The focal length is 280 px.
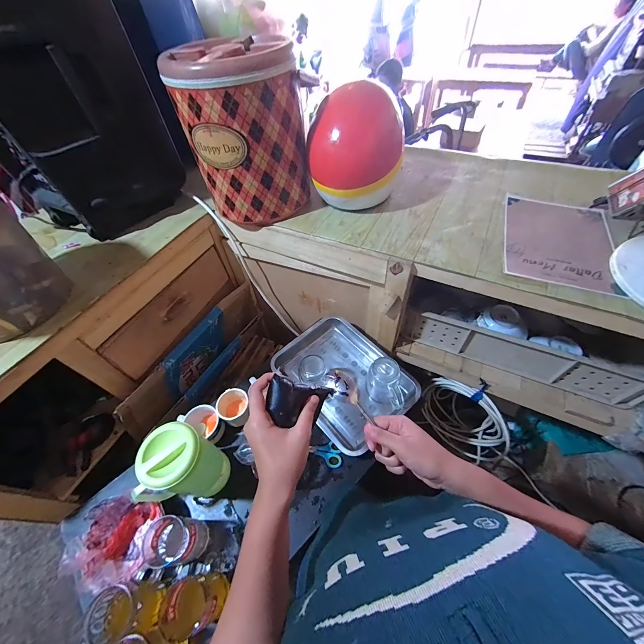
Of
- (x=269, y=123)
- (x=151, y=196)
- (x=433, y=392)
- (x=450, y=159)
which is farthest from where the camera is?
(x=433, y=392)

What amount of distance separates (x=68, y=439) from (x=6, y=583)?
1.175m

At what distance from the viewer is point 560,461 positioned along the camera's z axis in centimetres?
106.1

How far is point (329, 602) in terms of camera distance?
0.227 metres

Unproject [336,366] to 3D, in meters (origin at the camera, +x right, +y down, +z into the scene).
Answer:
(0.042, 0.126, 0.804)

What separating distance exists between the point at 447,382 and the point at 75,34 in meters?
1.198

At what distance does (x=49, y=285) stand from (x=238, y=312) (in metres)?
0.495

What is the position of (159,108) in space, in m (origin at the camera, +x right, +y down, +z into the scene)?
(-0.404, -0.531, 0.702)

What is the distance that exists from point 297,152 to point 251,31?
34.1 centimetres

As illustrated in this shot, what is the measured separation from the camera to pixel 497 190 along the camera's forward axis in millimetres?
751

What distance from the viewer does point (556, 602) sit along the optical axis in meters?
0.186

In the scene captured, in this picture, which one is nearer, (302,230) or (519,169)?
(302,230)

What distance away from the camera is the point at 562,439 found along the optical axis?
1148 millimetres

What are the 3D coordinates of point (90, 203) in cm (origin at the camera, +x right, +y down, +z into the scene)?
(-56.0, -28.7, 68.6)

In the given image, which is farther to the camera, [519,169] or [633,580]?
[519,169]

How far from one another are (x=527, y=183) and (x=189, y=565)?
122.1cm

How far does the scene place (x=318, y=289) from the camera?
0.881m

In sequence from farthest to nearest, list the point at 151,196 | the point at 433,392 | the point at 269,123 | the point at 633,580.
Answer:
1. the point at 433,392
2. the point at 151,196
3. the point at 269,123
4. the point at 633,580

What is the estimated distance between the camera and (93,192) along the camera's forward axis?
68.5 centimetres

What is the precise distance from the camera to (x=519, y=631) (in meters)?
0.176

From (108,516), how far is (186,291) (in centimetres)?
54.3

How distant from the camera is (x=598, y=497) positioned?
1030 millimetres

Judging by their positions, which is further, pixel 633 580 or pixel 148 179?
pixel 148 179
